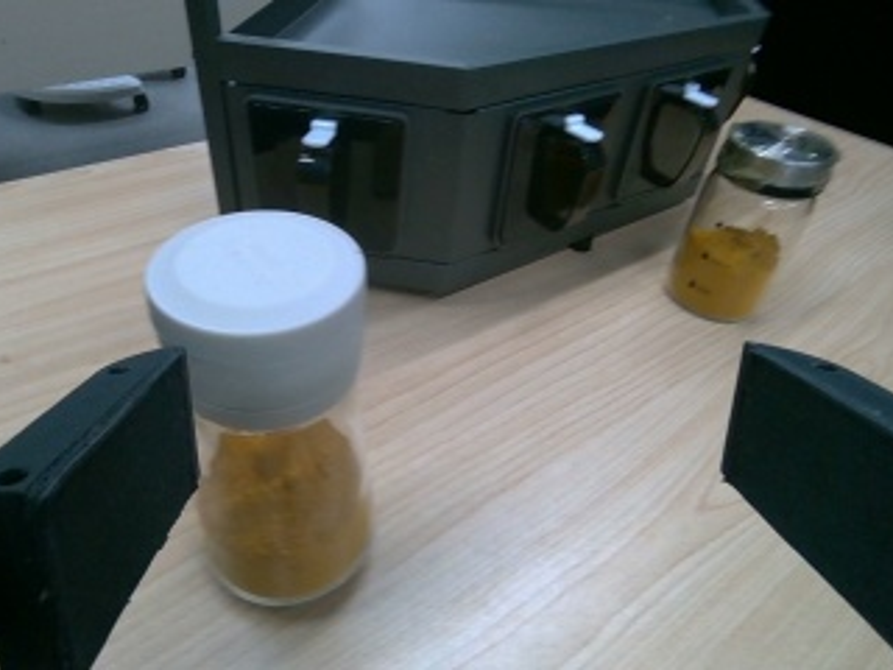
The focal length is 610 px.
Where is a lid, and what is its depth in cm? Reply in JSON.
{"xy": [258, 274], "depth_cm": 16.3}
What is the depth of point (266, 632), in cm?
22.6
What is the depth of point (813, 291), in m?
0.42
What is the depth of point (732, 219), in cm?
35.2
